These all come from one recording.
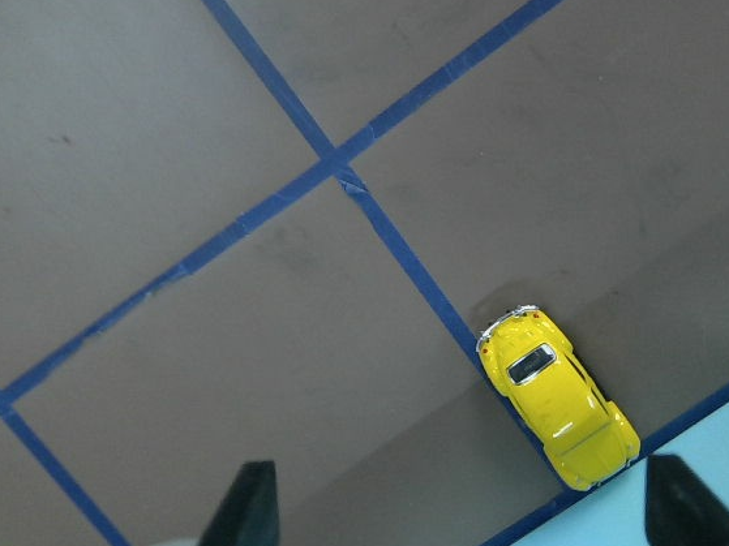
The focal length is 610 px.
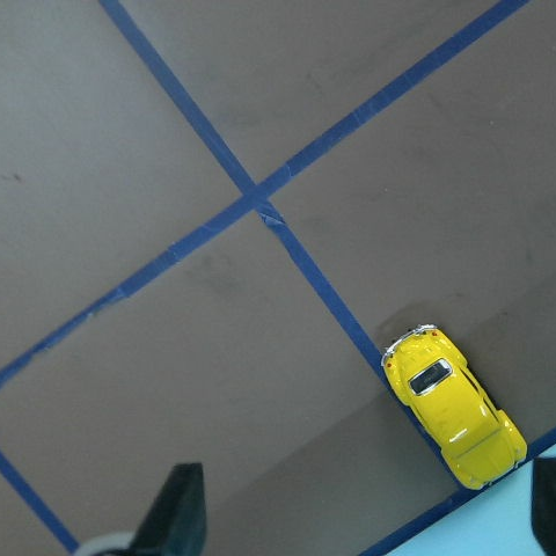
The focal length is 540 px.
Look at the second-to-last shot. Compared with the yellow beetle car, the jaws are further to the left in the image.
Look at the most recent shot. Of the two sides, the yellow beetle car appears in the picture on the right.
